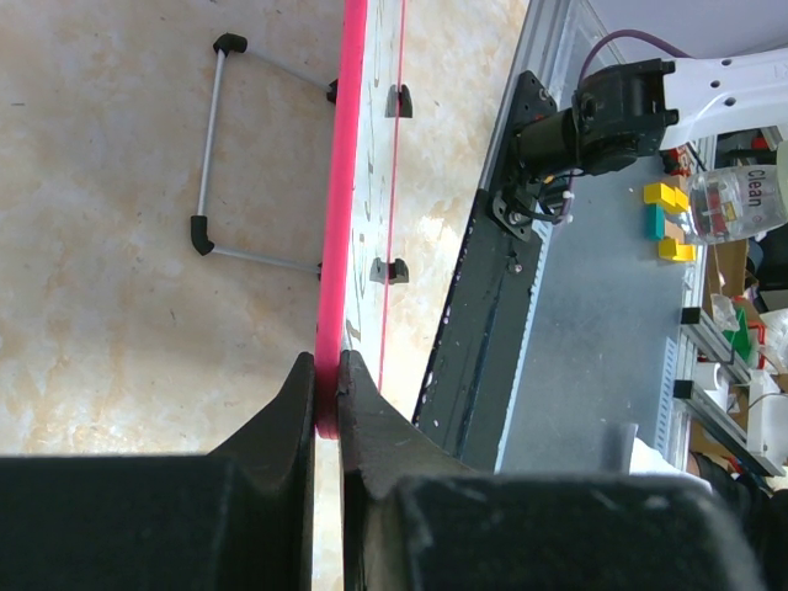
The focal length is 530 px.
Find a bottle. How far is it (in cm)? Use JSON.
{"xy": [746, 197], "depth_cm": 80.4}
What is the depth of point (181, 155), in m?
0.347
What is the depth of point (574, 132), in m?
0.513
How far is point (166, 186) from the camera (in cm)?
33.8
